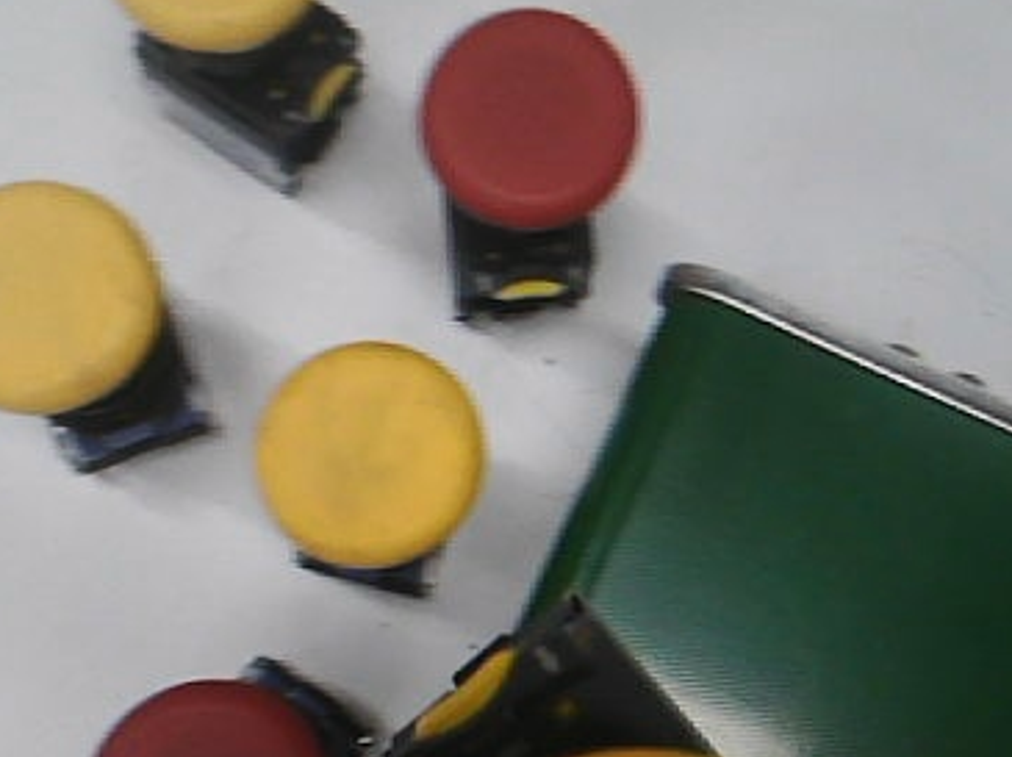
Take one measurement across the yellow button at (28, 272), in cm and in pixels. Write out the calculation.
Real span ≈ 3.7 cm
Edges: (0, 187), (74, 408)
Span in the image = sqrt((74 - 0)^2 + (408 - 187)^2) = 233 px
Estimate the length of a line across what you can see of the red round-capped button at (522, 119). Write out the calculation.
Real span ≈ 3.7 cm
Edges: (422, 119), (639, 119)
Span in the image = 639 - 422 = 217 px
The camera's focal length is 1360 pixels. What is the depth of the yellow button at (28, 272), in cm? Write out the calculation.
Depth = focal length * real span / span in the image = 1360 * 3.7 / 233 = 21.6 cm
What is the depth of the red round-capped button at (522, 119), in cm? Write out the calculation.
Depth = focal length * real span / span in the image = 1360 * 3.7 / 217 = 23.2 cm
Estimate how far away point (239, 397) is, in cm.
29.6
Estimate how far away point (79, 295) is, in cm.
22.1
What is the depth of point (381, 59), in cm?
30.6
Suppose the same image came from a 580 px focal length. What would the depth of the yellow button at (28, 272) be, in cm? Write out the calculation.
Depth = focal length * real span / span in the image = 580 * 3.7 / 233 = 9.2 cm
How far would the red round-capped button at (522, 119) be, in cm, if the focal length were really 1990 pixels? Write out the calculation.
Depth = focal length * real span / span in the image = 1990 * 3.7 / 217 = 33.9 cm
